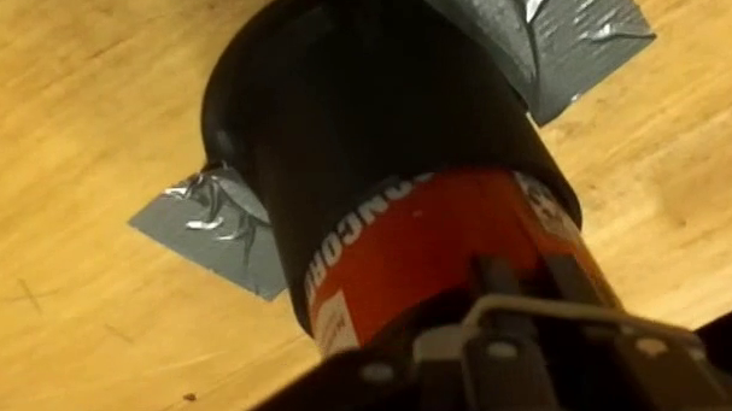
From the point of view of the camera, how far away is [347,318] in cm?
18.8

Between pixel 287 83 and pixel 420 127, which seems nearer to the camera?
pixel 420 127

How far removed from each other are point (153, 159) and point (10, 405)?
13.5cm

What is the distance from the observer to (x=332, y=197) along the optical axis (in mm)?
205

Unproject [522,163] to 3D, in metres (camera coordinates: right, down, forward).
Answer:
(0.038, -0.010, 0.211)

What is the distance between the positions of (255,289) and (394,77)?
0.435 feet

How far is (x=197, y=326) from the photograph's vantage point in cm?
33.7

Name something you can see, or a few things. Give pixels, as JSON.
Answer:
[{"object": "pale rubber band", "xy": [557, 306]}]

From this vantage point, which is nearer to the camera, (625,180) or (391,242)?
(391,242)

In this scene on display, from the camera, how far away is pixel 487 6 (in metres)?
0.256

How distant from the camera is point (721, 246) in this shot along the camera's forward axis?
0.393m

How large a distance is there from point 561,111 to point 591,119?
16mm

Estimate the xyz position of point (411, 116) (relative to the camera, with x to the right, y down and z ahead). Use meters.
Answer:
(0.011, -0.022, 0.212)

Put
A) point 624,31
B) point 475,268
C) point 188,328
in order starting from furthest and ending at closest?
point 188,328
point 624,31
point 475,268

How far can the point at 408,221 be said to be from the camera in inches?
7.53

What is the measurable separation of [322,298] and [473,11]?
10.4cm

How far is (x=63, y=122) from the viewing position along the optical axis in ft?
0.823

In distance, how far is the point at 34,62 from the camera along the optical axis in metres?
0.234
